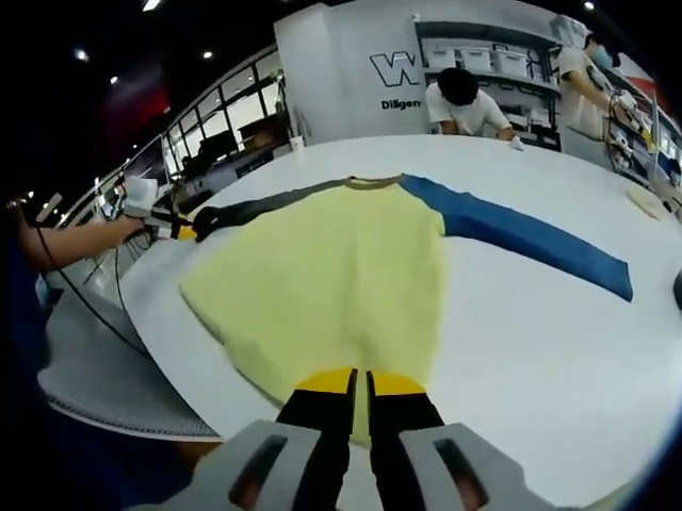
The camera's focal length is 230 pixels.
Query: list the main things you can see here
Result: A long-sleeved shirt on a white table, gripper jaws, an arm holding another device at left, two people, and shelves with white bins.
Query: How much more distant from the viewpoint is the blue sleeve at (523, 234) than the spot at (471, 415)?
Result: ~4.7 inches.
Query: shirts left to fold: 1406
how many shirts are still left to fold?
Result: There are 1406 shirts left to fold.
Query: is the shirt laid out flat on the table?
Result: Yes, it's laid flat.
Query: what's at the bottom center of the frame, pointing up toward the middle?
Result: Black and yellow gripper jaws
